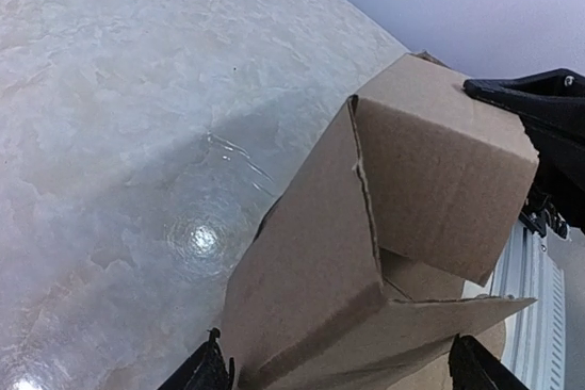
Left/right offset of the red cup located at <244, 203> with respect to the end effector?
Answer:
I don't see a red cup.
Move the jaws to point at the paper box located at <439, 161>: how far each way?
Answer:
Translate 1.1 inches right and 1.7 inches up.
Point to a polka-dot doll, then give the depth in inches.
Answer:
This photo doesn't show any polka-dot doll.
